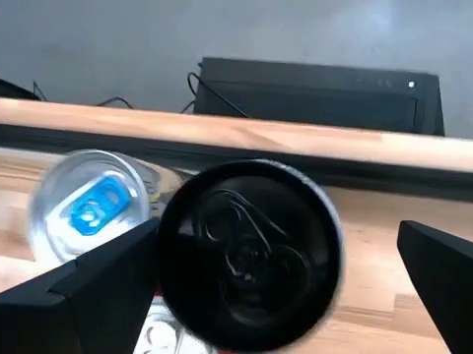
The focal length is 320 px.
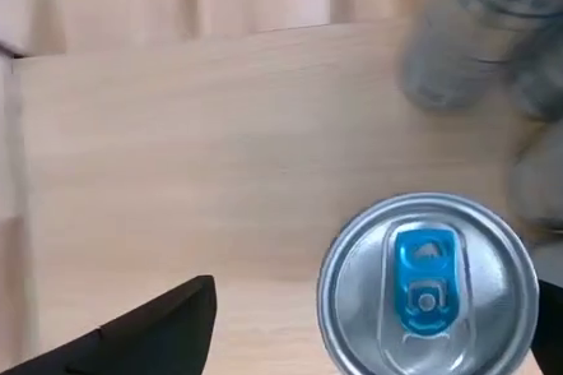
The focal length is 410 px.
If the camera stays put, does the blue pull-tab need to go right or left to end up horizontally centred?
Left.
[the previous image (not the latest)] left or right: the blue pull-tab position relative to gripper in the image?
Left.
